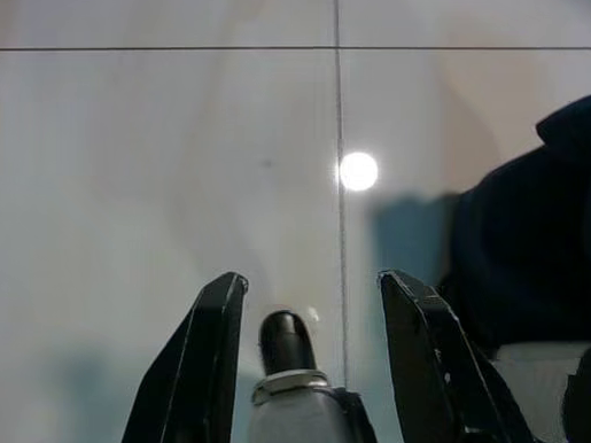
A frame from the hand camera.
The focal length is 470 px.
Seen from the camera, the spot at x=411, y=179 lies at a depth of 660 millimeters.
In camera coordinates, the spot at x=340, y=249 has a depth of 640 millimeters.
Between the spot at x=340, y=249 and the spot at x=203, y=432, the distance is 578 millimeters.
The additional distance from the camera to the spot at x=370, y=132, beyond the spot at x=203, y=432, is 591 millimeters.
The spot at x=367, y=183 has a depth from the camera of 656 millimeters.
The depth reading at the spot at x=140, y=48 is 632 millimeters.
